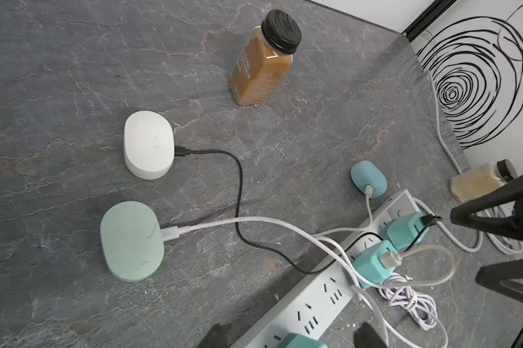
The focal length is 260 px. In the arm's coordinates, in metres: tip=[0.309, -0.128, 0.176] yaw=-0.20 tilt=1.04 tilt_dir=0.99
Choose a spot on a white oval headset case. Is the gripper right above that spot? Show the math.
White oval headset case: at (148, 144)
Going straight down, the gripper lands at: (184, 326)
Error right in the picture ≈ -0.060 m
Error up in the picture ≈ 0.138 m
Picture right, in the arm's axes = (cos(yaw), sin(yaw)) = (cos(-0.20), sin(-0.20)) = (0.980, -0.199)
Picture up, in the arm's axes = (-sin(yaw), cos(yaw)) = (0.199, 0.980)
Move = error right × picture right + error up × picture up = -0.060 × (0.980, -0.199) + 0.138 × (0.199, 0.980) = (-0.031, 0.147) m
New position = tip + move = (0.309, -0.128) + (-0.031, 0.147) = (0.278, 0.019) m
Length of the move = √((-0.031)² + 0.147²) = 0.150 m
Lined up (within 0.02 m)? 0.150 ≥ 0.02, so no
